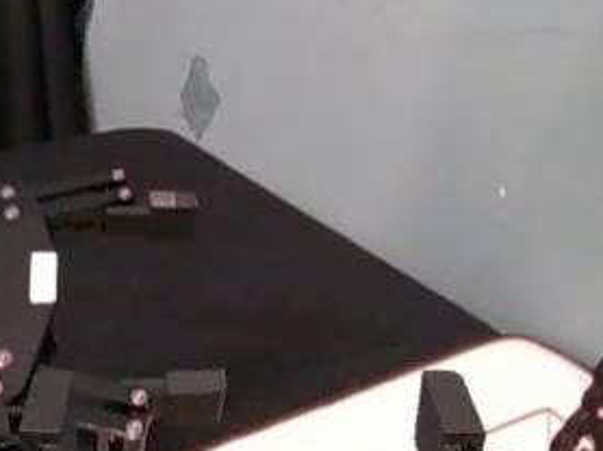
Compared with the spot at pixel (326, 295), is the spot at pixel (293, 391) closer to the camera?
yes

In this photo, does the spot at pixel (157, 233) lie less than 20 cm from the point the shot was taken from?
no

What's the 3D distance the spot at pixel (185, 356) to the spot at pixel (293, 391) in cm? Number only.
6.5

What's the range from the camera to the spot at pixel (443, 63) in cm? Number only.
50.4

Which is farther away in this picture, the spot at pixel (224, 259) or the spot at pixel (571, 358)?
spot at pixel (224, 259)

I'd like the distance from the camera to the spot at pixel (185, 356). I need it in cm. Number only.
47.0

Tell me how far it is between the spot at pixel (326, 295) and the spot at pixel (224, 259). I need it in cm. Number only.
8.1

